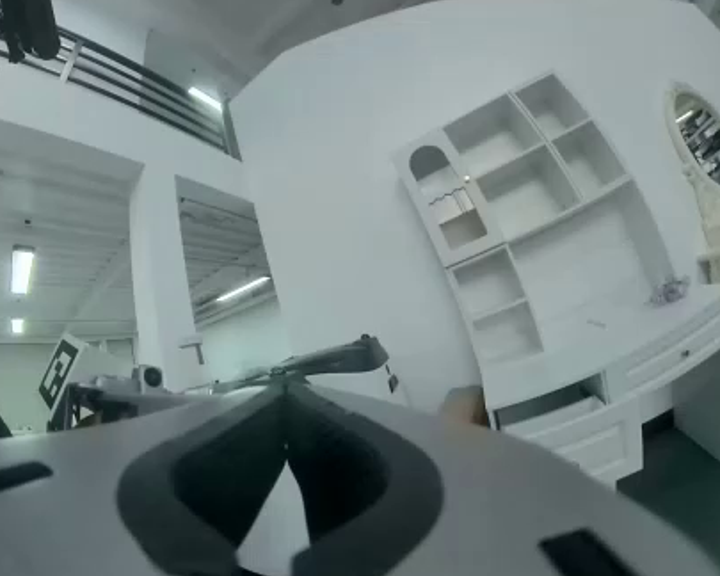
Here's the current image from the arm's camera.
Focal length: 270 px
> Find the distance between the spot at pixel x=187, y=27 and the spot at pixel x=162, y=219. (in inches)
My estimate is 112.7 in.
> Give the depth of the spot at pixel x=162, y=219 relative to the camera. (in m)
Somewhere near 1.157 m.
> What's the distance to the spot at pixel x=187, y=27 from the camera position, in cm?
Its depth is about 180.7 cm.
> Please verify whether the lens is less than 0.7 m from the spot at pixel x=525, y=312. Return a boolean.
False
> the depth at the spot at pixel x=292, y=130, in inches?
The spot at pixel x=292, y=130 sits about 73.4 in away.
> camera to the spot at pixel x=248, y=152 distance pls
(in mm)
About 2050 mm from the camera.
